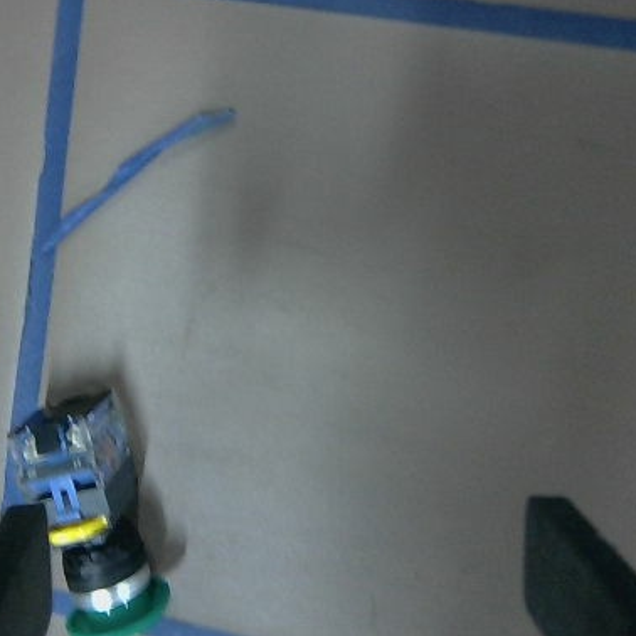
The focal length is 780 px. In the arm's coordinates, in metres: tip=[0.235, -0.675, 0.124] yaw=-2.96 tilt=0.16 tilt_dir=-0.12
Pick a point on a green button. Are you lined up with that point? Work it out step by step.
Green button: pixel (118, 614)
Going straight down, the gripper lands at: (308, 374)
Error right in the image ≈ -0.065 m
Error up in the image ≈ -0.078 m
Image right, in the arm's axes = (cos(yaw), sin(yaw)) = (cos(-2.96), sin(-2.96)) = (-0.984, -0.181)
Image up, in the arm's axes = (-sin(yaw), cos(yaw)) = (0.181, -0.984)
Move = error right × image right + error up × image up = -0.065 × (-0.984, -0.181) + (-0.078) × (0.181, -0.984) = (0.050, 0.089) m
New position = tip + move = (0.235, -0.675) + (0.050, 0.089) = (0.285, -0.586) m
Length of the move = √(0.050² + 0.089²) = 0.102 m
Lined up (within 0.02 m)? 0.102 ≥ 0.02, so no
